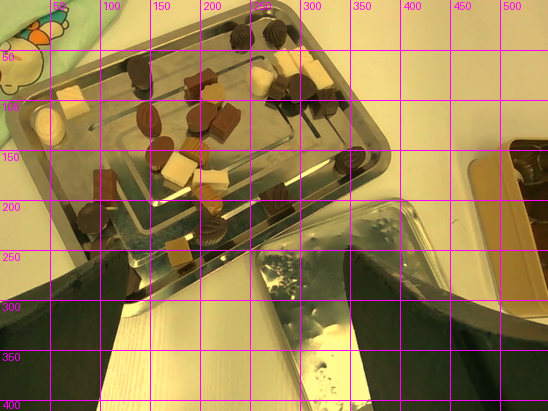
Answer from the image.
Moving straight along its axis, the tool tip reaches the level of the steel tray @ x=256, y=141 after 229 mm.
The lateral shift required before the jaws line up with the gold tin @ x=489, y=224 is 274 mm right.
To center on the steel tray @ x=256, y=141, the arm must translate right.
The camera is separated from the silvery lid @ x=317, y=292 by 361 mm.
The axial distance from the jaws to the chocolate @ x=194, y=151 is 195 mm.
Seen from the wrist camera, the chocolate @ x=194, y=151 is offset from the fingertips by 41 mm left.
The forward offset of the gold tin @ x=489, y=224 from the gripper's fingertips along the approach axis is 155 mm.
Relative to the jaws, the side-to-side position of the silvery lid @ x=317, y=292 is 79 mm right.
